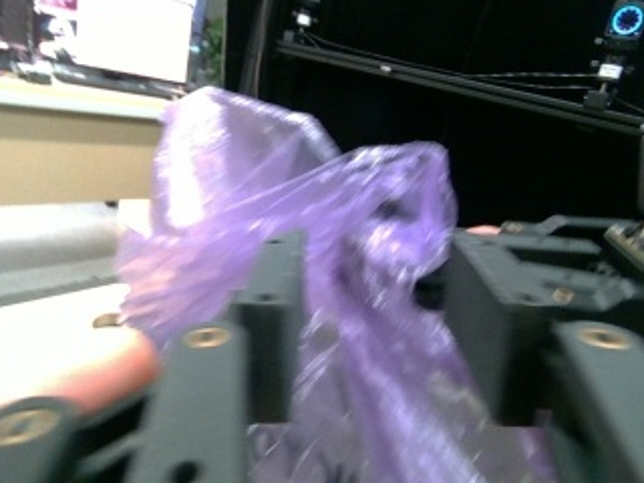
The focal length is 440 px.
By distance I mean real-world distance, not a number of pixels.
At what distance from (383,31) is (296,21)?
31.5 cm

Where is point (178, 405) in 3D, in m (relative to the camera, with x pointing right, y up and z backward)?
(-0.018, -0.021, -0.056)

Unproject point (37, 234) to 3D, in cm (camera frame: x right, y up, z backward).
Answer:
(-127.1, 3.2, -197.6)

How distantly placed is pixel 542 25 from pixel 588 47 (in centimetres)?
13.0

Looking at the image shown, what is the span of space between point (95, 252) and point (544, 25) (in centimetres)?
190.6

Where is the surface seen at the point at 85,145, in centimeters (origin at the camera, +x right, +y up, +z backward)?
(-84.0, 34.1, -157.0)

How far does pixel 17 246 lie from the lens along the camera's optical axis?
6.072 ft

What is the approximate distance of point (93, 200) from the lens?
168.0 cm

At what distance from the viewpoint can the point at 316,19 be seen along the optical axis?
1.476m

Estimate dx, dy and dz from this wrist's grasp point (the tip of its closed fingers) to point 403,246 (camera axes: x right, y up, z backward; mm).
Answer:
(11, 5, -23)

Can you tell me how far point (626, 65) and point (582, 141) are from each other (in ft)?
0.639

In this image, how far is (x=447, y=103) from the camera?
1.271 meters

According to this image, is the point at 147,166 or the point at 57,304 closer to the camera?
the point at 57,304

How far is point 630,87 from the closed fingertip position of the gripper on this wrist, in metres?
1.157

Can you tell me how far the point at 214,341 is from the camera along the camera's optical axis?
2.76 inches

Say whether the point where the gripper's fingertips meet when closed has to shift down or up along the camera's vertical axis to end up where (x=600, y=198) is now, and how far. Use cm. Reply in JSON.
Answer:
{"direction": "up", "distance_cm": 11.6}

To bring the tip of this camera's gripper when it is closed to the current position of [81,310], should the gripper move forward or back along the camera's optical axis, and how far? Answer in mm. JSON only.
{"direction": "forward", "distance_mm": 423}

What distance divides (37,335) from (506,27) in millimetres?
1231

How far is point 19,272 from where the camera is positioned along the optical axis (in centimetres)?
167.8

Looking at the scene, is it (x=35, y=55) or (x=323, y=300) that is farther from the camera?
(x=35, y=55)

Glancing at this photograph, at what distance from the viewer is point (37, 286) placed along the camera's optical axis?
162.6cm

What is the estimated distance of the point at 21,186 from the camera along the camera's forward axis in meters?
1.466

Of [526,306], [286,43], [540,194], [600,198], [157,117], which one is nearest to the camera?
[526,306]

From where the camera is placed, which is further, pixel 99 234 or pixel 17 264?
pixel 99 234

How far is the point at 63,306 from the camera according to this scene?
53.5 centimetres

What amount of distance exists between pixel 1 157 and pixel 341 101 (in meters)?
1.098

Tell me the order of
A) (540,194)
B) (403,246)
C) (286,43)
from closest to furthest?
1. (403,246)
2. (540,194)
3. (286,43)
